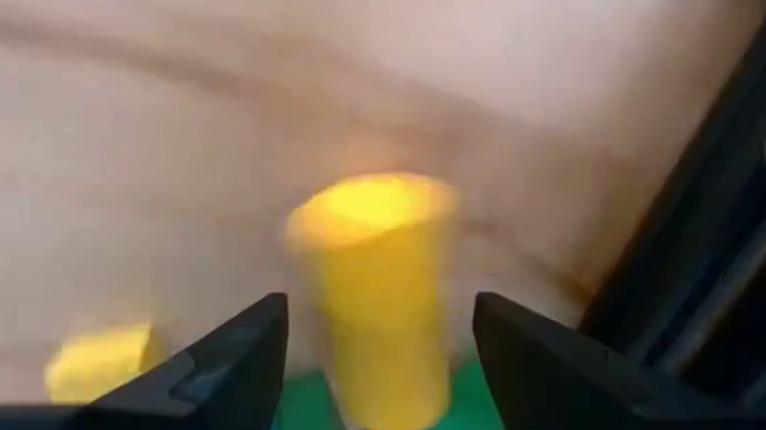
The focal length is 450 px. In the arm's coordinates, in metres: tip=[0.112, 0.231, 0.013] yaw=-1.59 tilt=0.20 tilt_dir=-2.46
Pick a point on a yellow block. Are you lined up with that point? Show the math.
Yellow block: at (98, 360)
Where the gripper would land: (390, 309)
Error right in the picture ≈ -0.073 m
Error up in the picture ≈ -0.011 m
Picture right, in the arm's axes = (cos(yaw), sin(yaw)) = (cos(-1.59), sin(-1.59)) = (-0.019, -1.000)
Picture up, in the arm's axes = (-sin(yaw), cos(yaw)) = (1.000, -0.019)
Move = error right × picture right + error up × picture up = -0.073 × (-0.019, -1.000) + (-0.011) × (1.000, -0.019) = (-0.010, 0.073) m
Target = tip + move = (0.112, 0.231) + (-0.010, 0.073) = (0.102, 0.304) m
Distance to move = √((-0.010)² + 0.073²) = 0.074 m
Lined up (within 0.02 m)? 0.074 ≥ 0.02, so no
